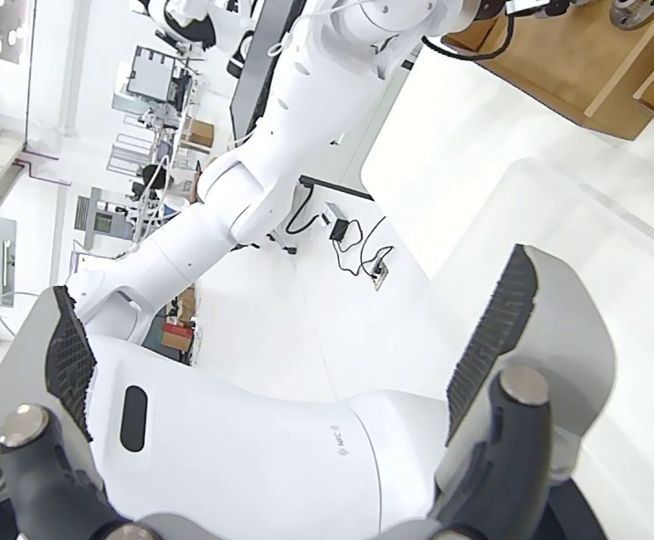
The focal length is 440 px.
At what distance from the camera does the point at (429, 8) appear? Answer in mm. 396mm
how far the point at (493, 255) from the point at (385, 417)
Answer in mm. 239mm
Which sits further from the lens, the point at (0, 253) or the point at (534, 209)? the point at (0, 253)
Work out how far the point at (281, 335) is from the camera's viewpoint. Answer in mm. 3120mm
Order the point at (448, 65) and the point at (385, 417) by distance to the camera: which is closest? the point at (385, 417)
Estimate the camera's range to the point at (493, 255). Answer in mm. 554mm
